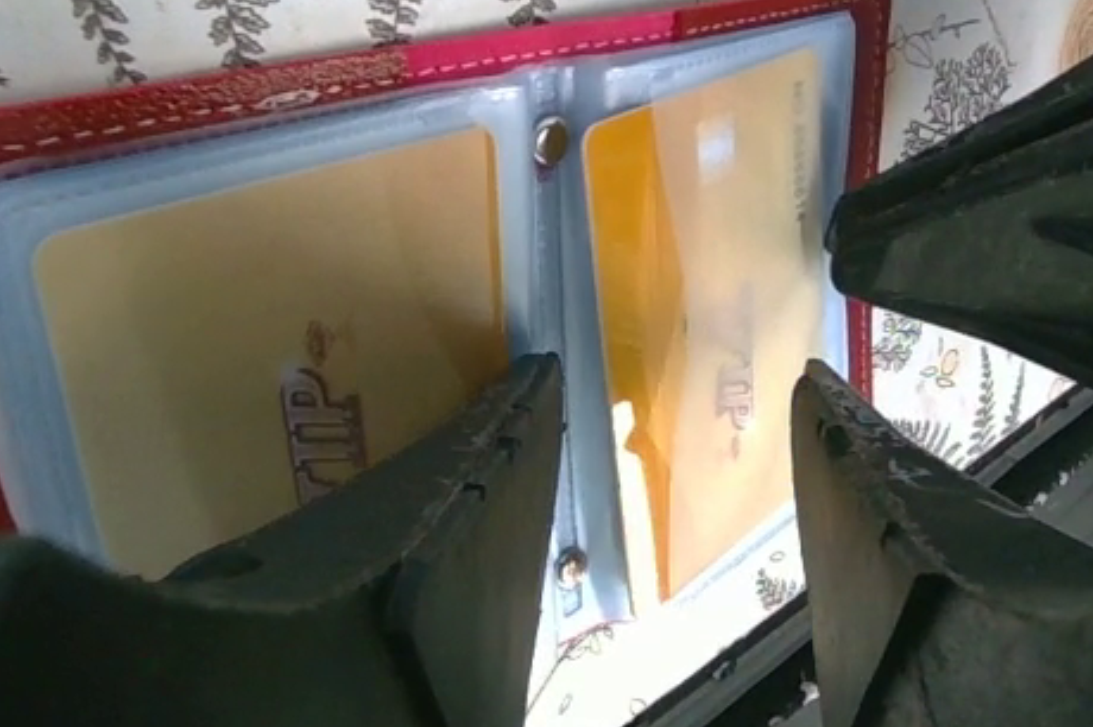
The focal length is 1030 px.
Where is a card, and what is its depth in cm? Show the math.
Pixel: (276, 310)
Endpoints: (69, 413), (502, 304)
Span in the image = √((502 − 69)² + (413 − 304)²) = 447 px
True span ≈ 5.3 cm
Distance from the camera = focal length × true span / span in the image = 1030 × 5.3 / 447 = 12.2 cm
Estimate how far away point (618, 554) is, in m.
0.171
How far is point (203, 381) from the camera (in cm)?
11.6
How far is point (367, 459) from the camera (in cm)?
13.3
